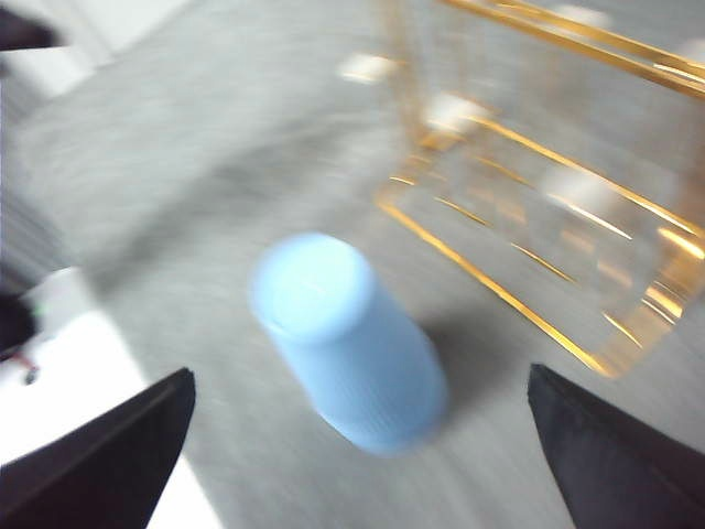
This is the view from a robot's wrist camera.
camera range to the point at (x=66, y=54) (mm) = 719
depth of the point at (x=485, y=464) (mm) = 311
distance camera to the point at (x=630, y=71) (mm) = 226
